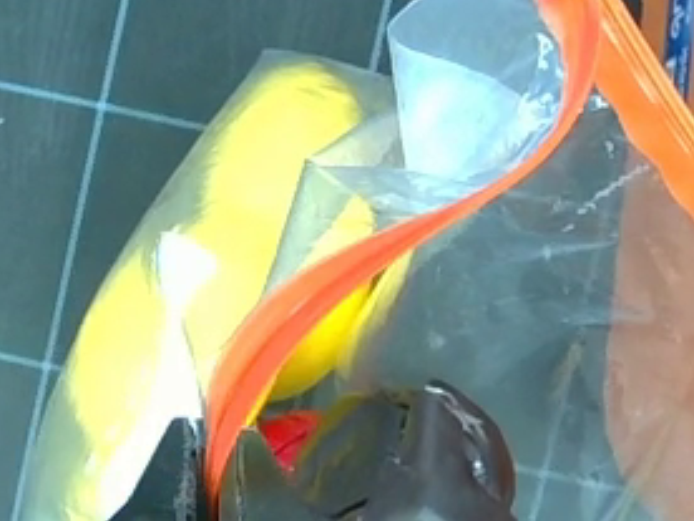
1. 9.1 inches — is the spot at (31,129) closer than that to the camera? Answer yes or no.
No
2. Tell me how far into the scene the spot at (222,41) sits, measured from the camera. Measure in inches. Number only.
15.8
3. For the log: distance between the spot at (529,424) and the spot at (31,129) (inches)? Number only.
9.1
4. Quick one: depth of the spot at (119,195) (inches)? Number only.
15.6
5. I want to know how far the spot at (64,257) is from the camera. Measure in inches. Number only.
15.5
